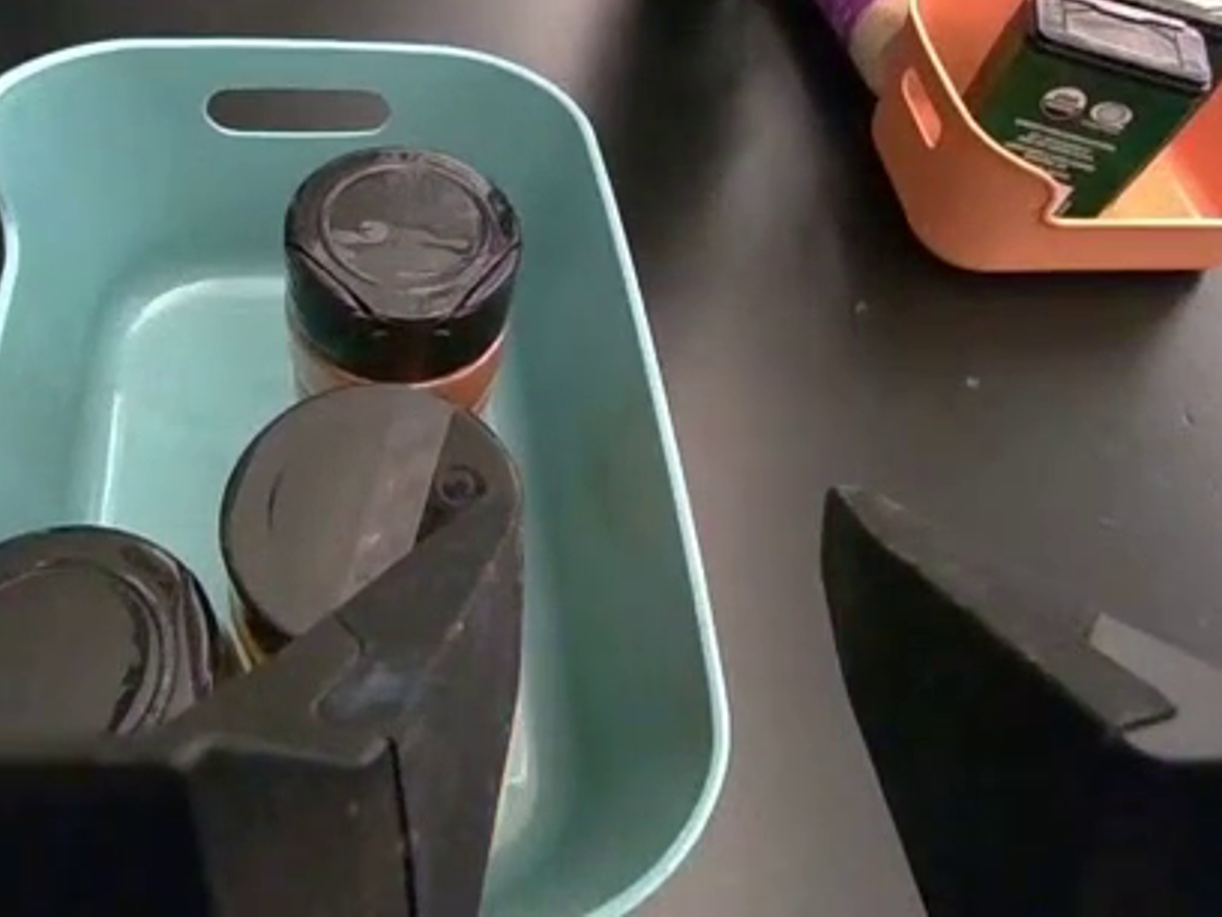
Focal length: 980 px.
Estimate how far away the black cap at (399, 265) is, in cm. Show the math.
Physical size ≈ 4.0 cm
Opposite edges: (289, 265), (516, 265)
Size in pixels = 516 - 289 = 227 px
Distance = focal length · physical size / size in pixels = 980 · 4.0 / 227 = 17.3 cm
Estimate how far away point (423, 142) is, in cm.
27.4
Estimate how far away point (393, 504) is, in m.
0.147
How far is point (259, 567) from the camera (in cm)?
13.8
